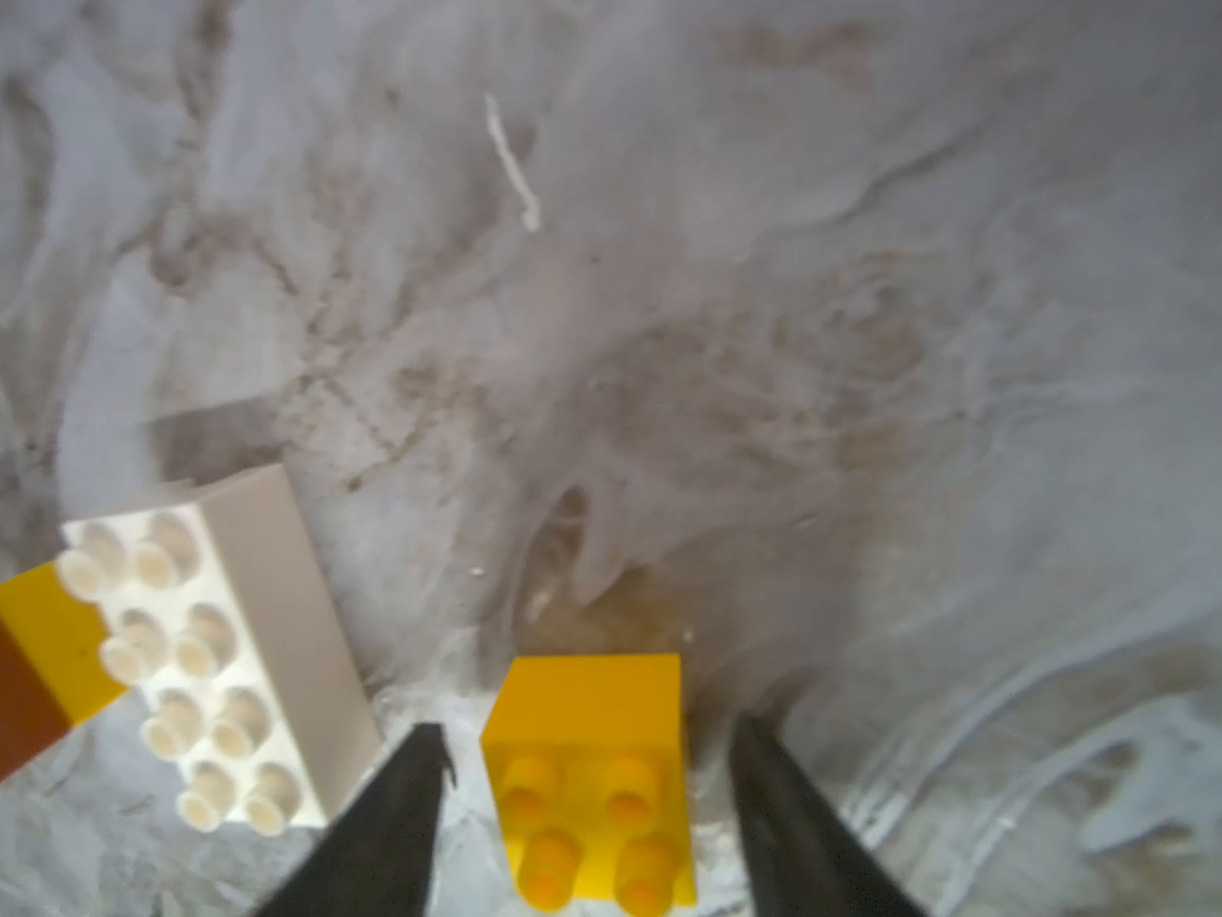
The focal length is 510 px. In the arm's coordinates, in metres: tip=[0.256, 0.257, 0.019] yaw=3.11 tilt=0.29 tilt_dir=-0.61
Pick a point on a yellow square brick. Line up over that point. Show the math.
Yellow square brick: at (588, 803)
Spot straight below the gripper: (595, 748)
Offset right in the image: about 0.002 m
Offset up in the image: about 0.001 m
Image right, in the arm's axes = (cos(yaw), sin(yaw)) = (cos(3.11), sin(3.11)) = (-1.000, 0.032)
Image up, in the arm's axes = (-sin(yaw), cos(yaw)) = (-0.032, -1.000)
Move = offset right * image right + offset up * image up = 0.002 * (-1.000, 0.032) + 0.001 * (-0.032, -1.000) = (-0.002, -0.001) m
Target = tip + move = (0.256, 0.257) + (-0.002, -0.001) = (0.254, 0.256) m
Distance to move = sqrt((-0.002)^2 + (-0.001)^2) = 0.002 m
Lined up already (within 0.02 m)? 0.002 < 0.02, so yes
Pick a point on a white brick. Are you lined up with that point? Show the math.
White brick: at (225, 675)
Spot straight below the gripper: (595, 748)
Offset right in the image: about -0.065 m
Offset up in the image: about 0.013 m
Image right, in the arm's axes = (cos(yaw), sin(yaw)) = (cos(3.11), sin(3.11)) = (-1.000, 0.032)
Image up, in the arm's axes = (-sin(yaw), cos(yaw)) = (-0.032, -1.000)
Move = offset right * image right + offset up * image up = -0.065 * (-1.000, 0.032) + 0.013 * (-0.032, -1.000) = (0.065, -0.015) m
Target = tip + move = (0.256, 0.257) + (0.065, -0.015) = (0.321, 0.242) m
Distance to move = sqrt(0.065^2 + (-0.015)^2) = 0.067 m
Lined up (within 0.02 m)? 0.067 >= 0.02, so no
